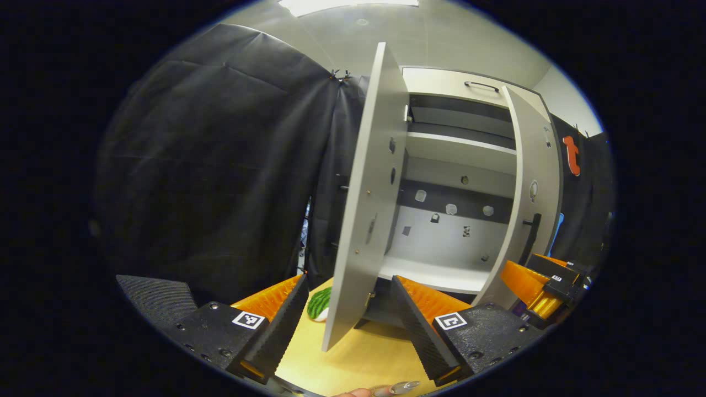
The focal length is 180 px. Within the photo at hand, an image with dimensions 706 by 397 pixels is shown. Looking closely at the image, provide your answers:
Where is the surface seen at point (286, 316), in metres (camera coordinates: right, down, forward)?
(-0.040, 0.079, 0.079)

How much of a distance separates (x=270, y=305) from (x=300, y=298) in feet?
0.11

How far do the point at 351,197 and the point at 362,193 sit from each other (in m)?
0.01

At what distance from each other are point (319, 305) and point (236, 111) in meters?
0.80

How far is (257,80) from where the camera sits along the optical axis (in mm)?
422

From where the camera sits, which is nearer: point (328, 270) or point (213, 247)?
point (213, 247)

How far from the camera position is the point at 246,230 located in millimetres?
520

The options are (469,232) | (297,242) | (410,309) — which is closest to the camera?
(410,309)

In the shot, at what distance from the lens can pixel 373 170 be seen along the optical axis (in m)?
0.23

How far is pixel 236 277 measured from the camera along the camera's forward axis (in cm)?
48.1

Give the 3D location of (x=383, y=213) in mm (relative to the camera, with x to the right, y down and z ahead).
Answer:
(57, 28, 328)

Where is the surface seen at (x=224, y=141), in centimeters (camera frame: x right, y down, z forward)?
(-39.3, -20.4, 40.5)

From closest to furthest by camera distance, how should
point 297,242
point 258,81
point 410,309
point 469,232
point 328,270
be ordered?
point 410,309 < point 258,81 < point 469,232 < point 297,242 < point 328,270

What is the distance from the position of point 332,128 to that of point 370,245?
75.4 centimetres

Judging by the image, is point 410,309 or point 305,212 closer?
point 410,309

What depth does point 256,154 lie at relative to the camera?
51.9 cm

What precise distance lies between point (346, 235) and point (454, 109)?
0.58m

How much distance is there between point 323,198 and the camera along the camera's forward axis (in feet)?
2.74

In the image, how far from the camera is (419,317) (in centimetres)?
7.4

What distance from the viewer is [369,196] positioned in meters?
0.24

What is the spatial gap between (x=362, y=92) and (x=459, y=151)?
68.0 centimetres

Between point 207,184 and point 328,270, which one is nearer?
point 207,184

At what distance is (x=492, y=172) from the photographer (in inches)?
20.86
